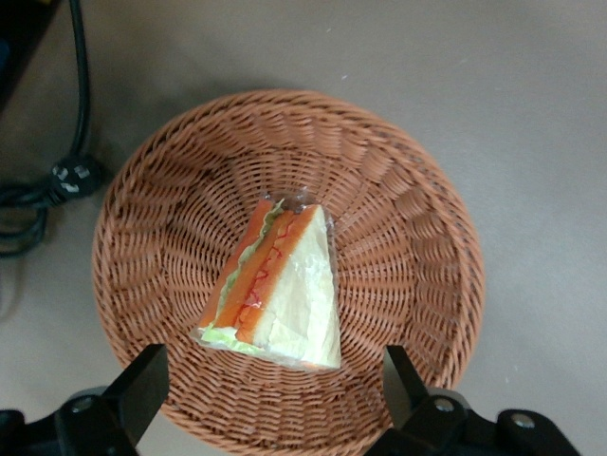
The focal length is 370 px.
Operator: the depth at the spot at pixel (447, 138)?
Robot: Relative to the camera, the spot at pixel (447, 138) sits at a depth of 283 mm.
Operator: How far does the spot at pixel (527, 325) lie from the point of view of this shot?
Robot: Measured from the camera, the spot at pixel (527, 325) is 308 mm away.
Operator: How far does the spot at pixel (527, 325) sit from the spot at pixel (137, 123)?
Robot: distance from the spot at pixel (137, 123) to the spot at pixel (527, 325) is roughly 371 mm
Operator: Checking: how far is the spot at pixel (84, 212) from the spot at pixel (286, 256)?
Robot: The direct distance between the spot at pixel (84, 212) and the spot at pixel (286, 256) works out to 221 mm.
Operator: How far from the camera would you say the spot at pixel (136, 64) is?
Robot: Judging by eye, the spot at pixel (136, 64) is 299 mm from the camera.
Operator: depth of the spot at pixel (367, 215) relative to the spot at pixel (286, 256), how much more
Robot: The depth gap between the spot at pixel (286, 256) and the farther spot at pixel (367, 215) is 63 mm.
